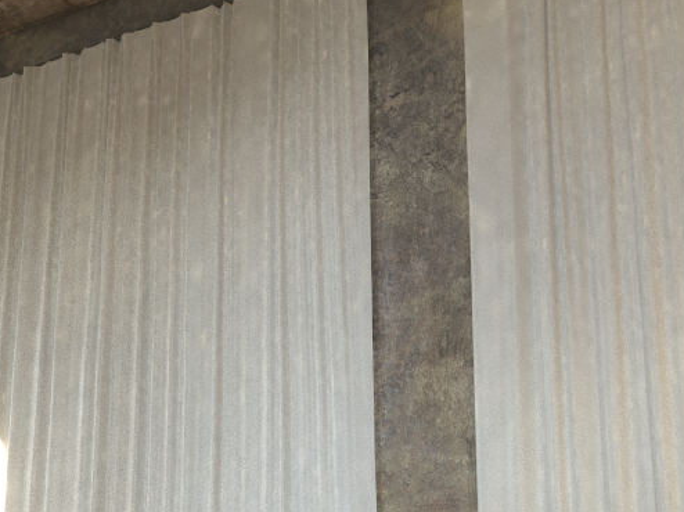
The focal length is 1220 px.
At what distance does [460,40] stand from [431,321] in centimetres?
268

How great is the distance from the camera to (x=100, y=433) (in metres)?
11.6

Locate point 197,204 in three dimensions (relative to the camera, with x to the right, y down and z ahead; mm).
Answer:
(-1422, -498, 12062)

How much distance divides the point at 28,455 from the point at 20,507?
1.71ft

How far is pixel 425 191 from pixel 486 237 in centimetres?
90

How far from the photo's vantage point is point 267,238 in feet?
37.7

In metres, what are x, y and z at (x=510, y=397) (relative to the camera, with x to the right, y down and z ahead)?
(1.35, 1.14, 9.79)

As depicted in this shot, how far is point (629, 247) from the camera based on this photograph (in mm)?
9833

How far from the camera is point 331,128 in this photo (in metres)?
11.6

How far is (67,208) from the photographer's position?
1288 cm

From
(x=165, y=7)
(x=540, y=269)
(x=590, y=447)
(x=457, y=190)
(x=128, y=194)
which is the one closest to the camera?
(x=590, y=447)

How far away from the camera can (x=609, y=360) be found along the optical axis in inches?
373

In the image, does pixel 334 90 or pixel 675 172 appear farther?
pixel 334 90

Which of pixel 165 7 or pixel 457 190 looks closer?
pixel 457 190

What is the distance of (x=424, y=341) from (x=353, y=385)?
72cm

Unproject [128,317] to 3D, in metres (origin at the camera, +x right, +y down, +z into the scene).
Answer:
(-2.12, 0.61, 12.00)

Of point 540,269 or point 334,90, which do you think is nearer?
point 540,269

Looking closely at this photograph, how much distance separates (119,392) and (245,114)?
299 centimetres

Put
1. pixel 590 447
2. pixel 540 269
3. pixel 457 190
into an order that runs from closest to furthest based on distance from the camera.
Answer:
1. pixel 590 447
2. pixel 540 269
3. pixel 457 190

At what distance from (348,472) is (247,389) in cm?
136

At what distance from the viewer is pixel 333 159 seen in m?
11.5

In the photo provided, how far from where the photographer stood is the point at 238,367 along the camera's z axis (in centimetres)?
1119

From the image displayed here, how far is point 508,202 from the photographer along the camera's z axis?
34.2 feet
